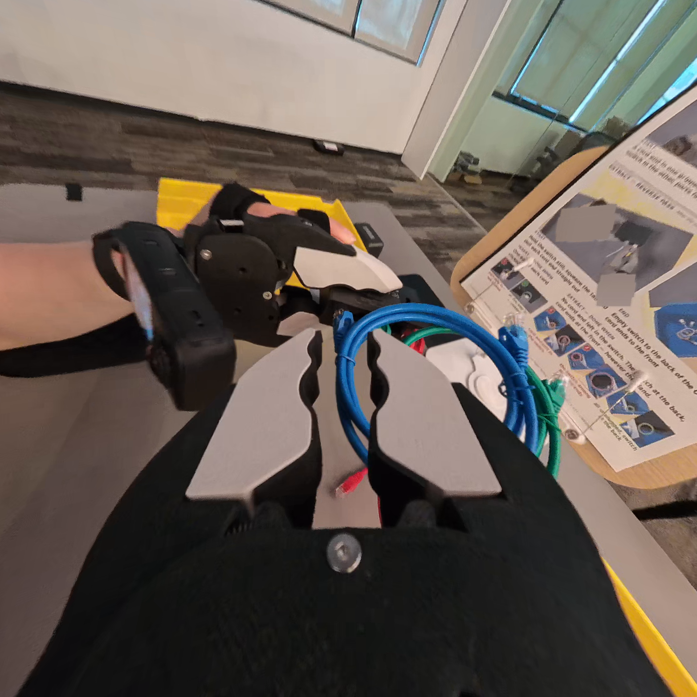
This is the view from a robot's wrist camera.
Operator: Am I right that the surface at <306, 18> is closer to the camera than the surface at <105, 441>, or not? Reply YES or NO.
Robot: NO
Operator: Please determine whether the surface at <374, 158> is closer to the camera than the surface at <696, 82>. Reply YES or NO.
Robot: NO
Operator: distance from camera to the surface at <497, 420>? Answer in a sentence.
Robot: I'd estimate 8.2 cm.
